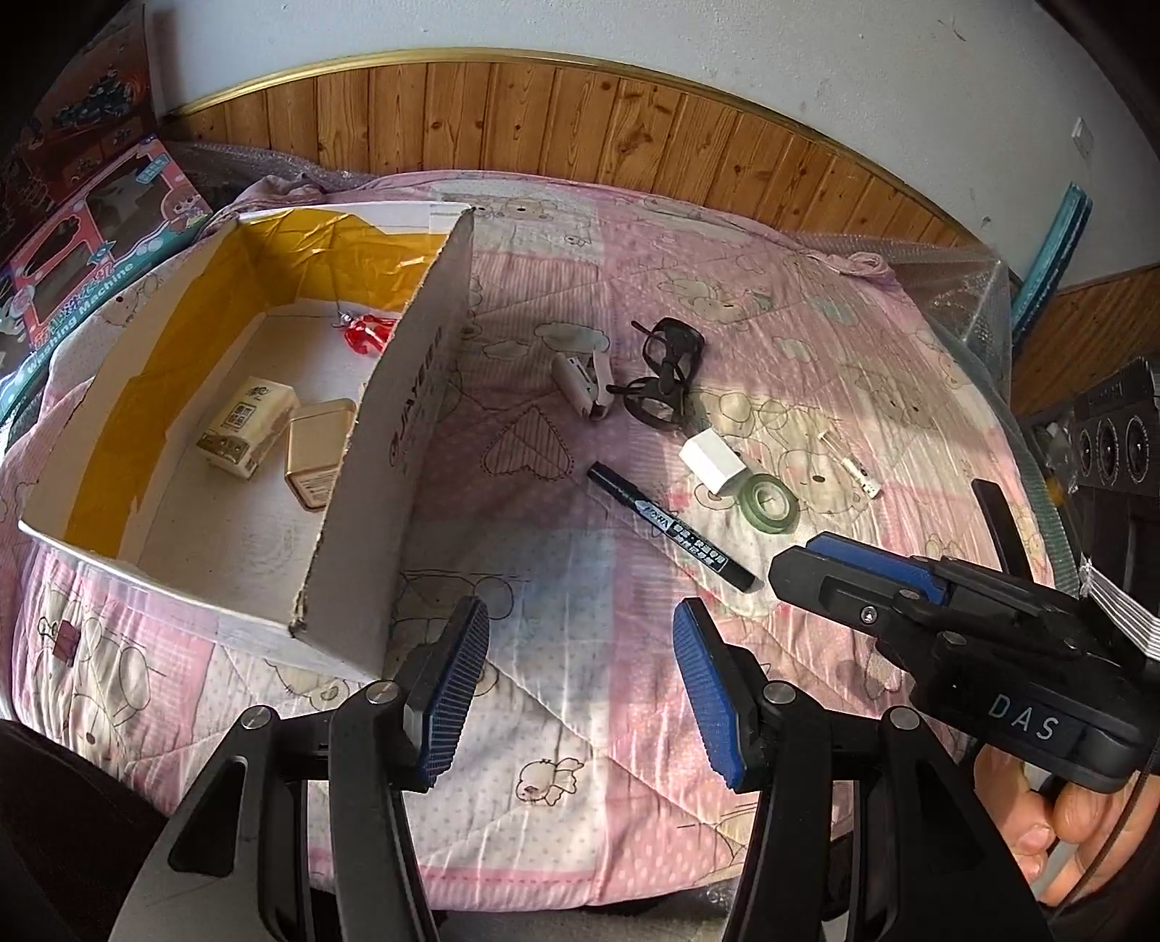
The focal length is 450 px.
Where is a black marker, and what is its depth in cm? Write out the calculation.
Pixel: (682, 535)
Edge pixels: (591, 467), (751, 586)
Size in pixels = sqrt((751 - 591)^2 + (586 - 467)^2) = 199 px
Actual size ≈ 13.6 cm
Depth = focal length * actual size / size in pixels = 450 * 13.6 / 199 = 30.8 cm
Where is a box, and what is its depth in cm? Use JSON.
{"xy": [235, 564], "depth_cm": 22.5}
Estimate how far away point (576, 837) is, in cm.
18.6
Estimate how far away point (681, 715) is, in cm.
23.1
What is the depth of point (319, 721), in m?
0.071
